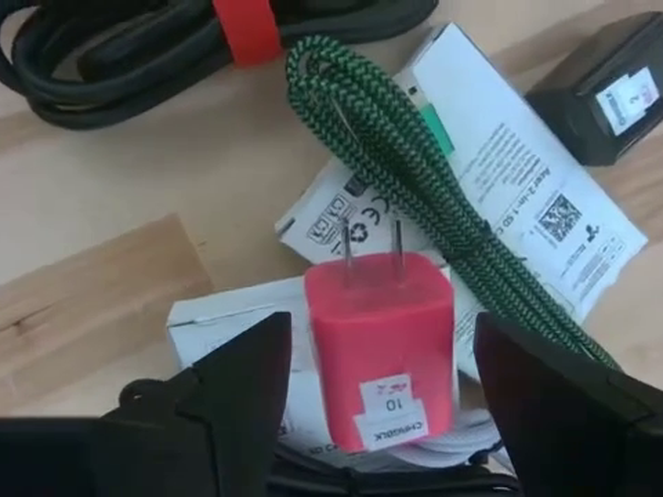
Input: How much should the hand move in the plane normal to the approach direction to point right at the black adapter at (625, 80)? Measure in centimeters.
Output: Move 7 centimeters right and 6 centimeters up.
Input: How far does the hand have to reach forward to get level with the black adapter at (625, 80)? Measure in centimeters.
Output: The black adapter at (625, 80): 5 centimeters.
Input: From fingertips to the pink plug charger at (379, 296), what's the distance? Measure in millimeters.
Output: roughly 11 millimeters
